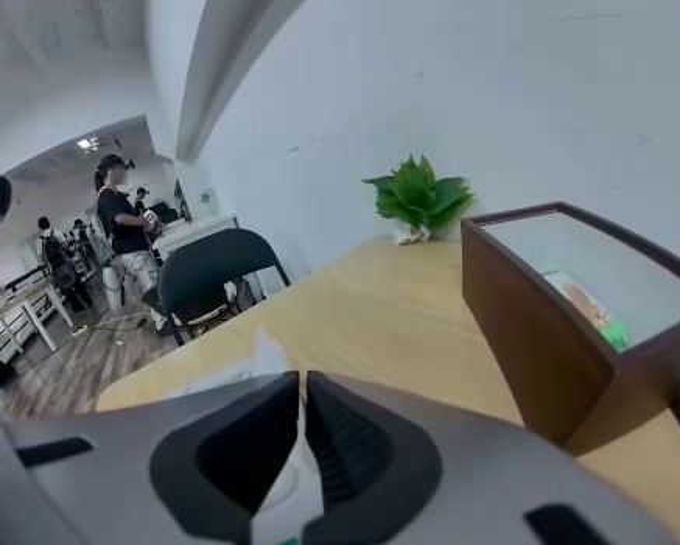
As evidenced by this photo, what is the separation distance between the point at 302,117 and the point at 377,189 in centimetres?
32.3

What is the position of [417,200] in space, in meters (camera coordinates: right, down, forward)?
(0.140, -0.126, 0.404)

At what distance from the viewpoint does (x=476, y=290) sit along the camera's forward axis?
0.233 meters

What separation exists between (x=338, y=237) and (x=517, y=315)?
1.977 feet

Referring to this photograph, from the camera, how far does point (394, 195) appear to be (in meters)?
0.414

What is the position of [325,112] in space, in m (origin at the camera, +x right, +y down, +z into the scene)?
(-0.025, -0.399, 0.517)

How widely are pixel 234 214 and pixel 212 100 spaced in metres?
0.773

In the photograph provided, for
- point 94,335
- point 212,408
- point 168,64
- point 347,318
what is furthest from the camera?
point 94,335

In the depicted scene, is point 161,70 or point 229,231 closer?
point 229,231

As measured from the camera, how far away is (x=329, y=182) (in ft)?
2.100

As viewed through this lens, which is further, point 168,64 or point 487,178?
point 168,64

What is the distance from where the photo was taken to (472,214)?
1.266 ft

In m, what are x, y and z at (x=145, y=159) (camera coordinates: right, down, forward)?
(-3.884, -2.283, 3.479)

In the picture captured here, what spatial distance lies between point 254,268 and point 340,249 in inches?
13.42

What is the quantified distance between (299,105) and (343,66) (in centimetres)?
20.3

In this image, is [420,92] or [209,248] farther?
[209,248]

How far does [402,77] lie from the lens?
0.344 metres

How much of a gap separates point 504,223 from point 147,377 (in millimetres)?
492

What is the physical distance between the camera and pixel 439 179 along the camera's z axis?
15.86 inches

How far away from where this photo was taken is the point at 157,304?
945 mm

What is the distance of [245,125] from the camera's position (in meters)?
0.854

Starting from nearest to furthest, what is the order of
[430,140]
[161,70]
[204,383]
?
[204,383] → [430,140] → [161,70]

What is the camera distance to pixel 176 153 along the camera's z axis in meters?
1.881
